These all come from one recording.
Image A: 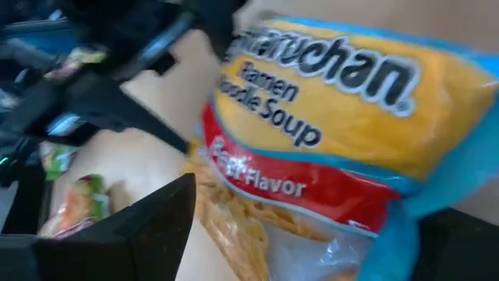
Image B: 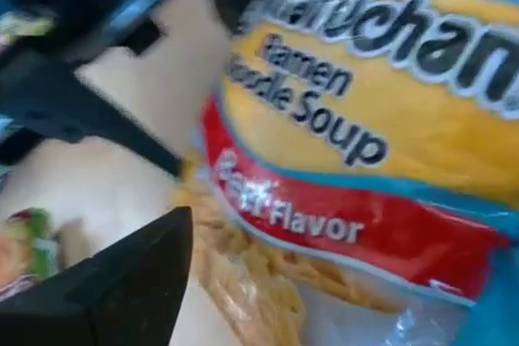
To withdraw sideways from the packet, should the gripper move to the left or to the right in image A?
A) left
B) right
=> A
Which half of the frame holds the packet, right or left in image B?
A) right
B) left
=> A
